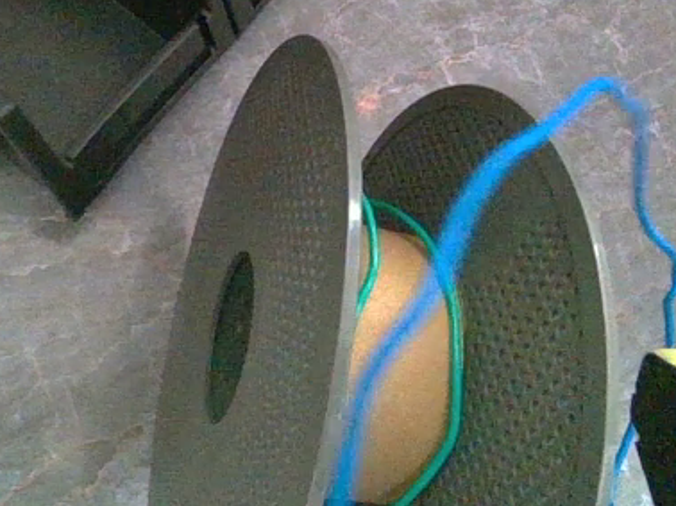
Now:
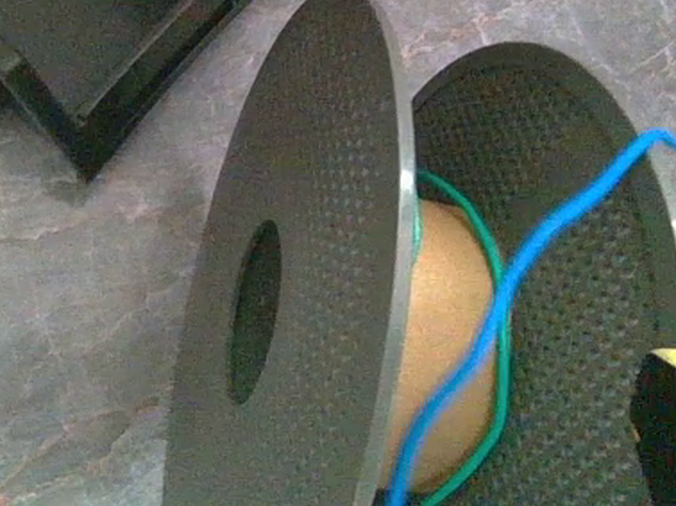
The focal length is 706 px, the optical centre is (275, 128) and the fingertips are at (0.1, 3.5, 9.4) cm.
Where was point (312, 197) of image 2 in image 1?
[280, 229]
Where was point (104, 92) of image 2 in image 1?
[91, 135]
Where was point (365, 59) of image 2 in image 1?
[323, 103]
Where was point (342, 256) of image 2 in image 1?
[307, 282]
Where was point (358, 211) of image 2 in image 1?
[318, 239]
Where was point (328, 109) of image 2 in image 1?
[292, 149]
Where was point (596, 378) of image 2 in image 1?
[534, 385]
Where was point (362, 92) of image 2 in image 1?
[320, 133]
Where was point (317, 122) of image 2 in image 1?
[283, 160]
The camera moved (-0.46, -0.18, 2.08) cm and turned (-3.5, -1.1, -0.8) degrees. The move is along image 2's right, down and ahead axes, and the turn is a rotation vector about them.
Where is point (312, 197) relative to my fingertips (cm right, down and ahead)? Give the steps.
Match in image 1: (280, 229)
Lens distortion: small
Corrected for the turn = (280, 229) rotated by (3.5, 1.1, 0.8) degrees = (292, 185)
Disparity in x = 292 - 312 = -20 px
Pixels from centre = 292 - 275 = 17 px
Depth = (focal length * move right - pixels from centre * move ahead) / disparity = (706 * (-0.46) - 17 * 2.08) / (-20) = (-324.76 - 35.36) / (-20) = -360.12 / (-20) = 18.0 cm
Right of the camera = (x - centre x) * depth / focal length = (312 - 275) * 18.0 / 706 = 0.9 cm
Down from the camera = (y - centre y) * depth / focal length = (197 - 128) * 18.0 / 706 = 1.8 cm
Offset = (right, down, depth) - fingertips = (0.9, 1.8, 18.0) - (0.1, 3.5, 9.4) = (0.8, -1.7, 8.6) cm
Between the fingers? no
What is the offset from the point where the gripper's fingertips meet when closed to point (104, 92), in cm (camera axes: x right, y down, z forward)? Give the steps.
Match in image 1: (91, 135)
Lens distortion: small
Corrected for the turn = (91, 135) rotated by (3.5, 1.1, 0.8) degrees = (105, 89)
Disparity in y = 89 - 92 = -3 px, too small to triangulate
Estimated depth: about 27.6 cm
Right of the camera = (x - centre x) * depth / focal length = (104 - 275) * 27.6 / 706 = -6.7 cm
Down from the camera = (y - centre y) * depth / focal length = (92 - 128) * 27.6 / 706 = -1.4 cm
Offset = (right, down, depth) - fingertips = (-6.7, -1.4, 27.6) - (0.1, 3.5, 9.4) = (-6.8, -4.9, 18.2) cm
Between the fingers? no
